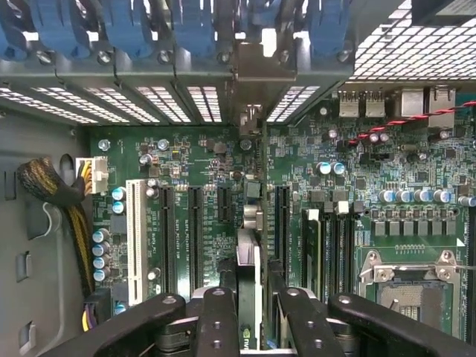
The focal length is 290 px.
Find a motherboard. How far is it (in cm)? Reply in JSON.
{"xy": [366, 219], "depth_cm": 21.2}
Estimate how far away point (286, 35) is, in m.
0.098
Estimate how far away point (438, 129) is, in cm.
20.2
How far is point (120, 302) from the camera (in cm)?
20.5
